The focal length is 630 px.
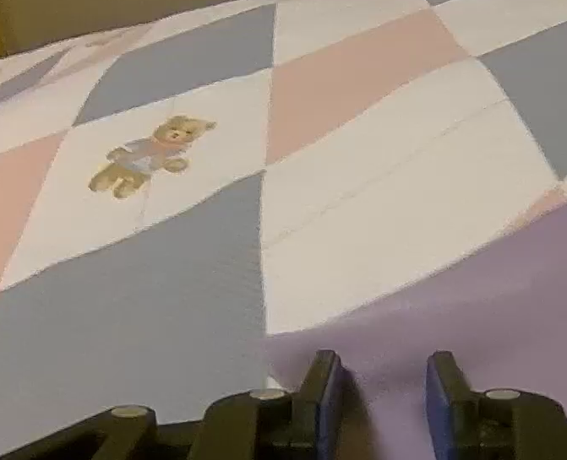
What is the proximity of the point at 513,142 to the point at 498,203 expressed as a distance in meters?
0.045

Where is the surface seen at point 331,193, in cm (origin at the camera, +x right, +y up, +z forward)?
(2.0, 1.6, 26.6)

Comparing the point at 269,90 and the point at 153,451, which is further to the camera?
the point at 269,90

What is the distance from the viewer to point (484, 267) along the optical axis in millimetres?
185

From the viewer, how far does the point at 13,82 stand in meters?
0.618

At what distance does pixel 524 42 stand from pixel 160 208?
0.780 ft

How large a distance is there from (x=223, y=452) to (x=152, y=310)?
15.4 cm

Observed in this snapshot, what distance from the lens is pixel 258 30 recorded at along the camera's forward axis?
1.558ft

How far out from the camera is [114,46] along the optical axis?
54.1 centimetres

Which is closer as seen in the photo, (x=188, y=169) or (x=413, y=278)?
(x=413, y=278)

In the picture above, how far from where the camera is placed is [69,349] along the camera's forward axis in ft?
0.740

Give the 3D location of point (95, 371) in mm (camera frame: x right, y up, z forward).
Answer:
(-68, -50, 213)

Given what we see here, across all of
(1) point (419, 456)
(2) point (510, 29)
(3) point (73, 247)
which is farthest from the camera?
(2) point (510, 29)

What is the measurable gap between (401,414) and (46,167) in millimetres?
259

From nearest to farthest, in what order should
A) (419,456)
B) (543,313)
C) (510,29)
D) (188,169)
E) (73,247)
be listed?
(419,456) < (543,313) < (73,247) < (188,169) < (510,29)

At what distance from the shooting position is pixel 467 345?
0.156m

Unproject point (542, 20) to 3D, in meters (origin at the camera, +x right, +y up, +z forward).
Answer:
(0.171, 0.142, 0.379)

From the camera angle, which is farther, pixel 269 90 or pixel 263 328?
pixel 269 90

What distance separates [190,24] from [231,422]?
1.586 ft

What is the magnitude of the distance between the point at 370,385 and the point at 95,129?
267mm

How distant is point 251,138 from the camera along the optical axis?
329mm

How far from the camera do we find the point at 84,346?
22.5cm

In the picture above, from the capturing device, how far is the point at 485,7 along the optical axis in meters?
0.432
